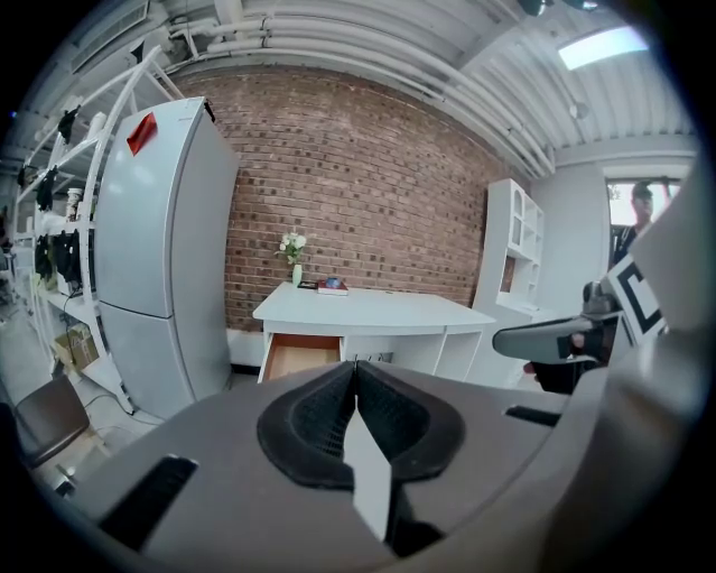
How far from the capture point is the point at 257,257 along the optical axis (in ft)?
3.264

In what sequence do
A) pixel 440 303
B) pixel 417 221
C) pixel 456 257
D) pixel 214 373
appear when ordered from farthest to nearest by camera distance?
pixel 456 257
pixel 417 221
pixel 440 303
pixel 214 373

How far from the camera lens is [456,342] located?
1.051 meters

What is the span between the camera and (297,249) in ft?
3.202

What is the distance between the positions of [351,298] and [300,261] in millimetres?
445

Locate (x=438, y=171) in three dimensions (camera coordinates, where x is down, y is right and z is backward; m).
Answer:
(-1.006, 0.704, -1.223)

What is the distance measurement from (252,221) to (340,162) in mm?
710

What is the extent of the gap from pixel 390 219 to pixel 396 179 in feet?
1.035

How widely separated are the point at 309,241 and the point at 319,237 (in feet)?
0.240

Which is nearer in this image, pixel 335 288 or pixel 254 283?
pixel 335 288

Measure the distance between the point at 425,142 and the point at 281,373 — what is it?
1891 millimetres

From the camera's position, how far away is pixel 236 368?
1.038m

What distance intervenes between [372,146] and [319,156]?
15.98 inches

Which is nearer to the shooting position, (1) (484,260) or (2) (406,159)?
(2) (406,159)

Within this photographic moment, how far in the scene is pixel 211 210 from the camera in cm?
63.7

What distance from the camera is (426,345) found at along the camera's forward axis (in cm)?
93.7

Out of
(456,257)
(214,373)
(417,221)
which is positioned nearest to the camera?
(214,373)

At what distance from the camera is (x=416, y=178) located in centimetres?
118.2

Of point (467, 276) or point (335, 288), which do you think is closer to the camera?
point (335, 288)

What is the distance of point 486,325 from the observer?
4.527 ft

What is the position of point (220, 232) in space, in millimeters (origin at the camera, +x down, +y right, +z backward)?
(-302, -776, -773)

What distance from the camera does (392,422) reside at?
0.073 metres

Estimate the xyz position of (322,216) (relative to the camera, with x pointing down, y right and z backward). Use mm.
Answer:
(-461, -237, -1059)
